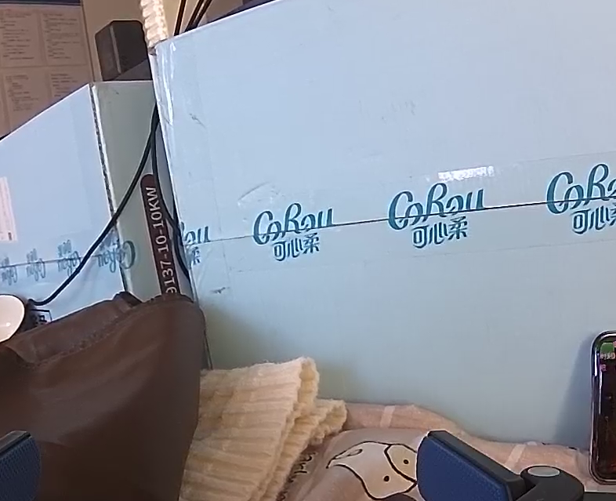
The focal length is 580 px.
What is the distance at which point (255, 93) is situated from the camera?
343mm

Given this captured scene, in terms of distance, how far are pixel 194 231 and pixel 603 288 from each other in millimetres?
251

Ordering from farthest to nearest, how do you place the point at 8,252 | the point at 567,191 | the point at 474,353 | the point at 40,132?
the point at 8,252
the point at 40,132
the point at 474,353
the point at 567,191

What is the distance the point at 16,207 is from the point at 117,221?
0.207 meters

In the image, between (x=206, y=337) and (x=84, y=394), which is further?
(x=206, y=337)

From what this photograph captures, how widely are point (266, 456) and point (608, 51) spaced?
0.860 feet

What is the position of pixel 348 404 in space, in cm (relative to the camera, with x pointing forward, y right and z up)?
(34.1, 2.5, -9.1)

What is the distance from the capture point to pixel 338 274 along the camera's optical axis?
1.108 ft

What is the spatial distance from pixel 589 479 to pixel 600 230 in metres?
0.124

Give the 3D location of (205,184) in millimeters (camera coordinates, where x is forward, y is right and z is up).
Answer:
(369, -65, 42)

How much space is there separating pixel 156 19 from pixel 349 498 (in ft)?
1.339

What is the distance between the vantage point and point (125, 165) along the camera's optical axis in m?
0.440

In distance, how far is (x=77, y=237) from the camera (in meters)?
0.483

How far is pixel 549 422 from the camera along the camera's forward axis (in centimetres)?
29.3

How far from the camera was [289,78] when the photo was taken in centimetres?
33.2

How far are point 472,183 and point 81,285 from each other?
35.5 cm

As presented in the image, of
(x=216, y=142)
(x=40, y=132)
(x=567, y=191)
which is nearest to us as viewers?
(x=567, y=191)

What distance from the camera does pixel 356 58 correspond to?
1.025 ft

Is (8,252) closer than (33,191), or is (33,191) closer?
(33,191)

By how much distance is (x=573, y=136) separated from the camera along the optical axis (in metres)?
0.269

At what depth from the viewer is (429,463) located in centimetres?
11.8

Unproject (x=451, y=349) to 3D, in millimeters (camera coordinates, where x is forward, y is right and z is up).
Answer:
(314, 80, -53)

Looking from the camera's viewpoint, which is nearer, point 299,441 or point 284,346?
point 299,441
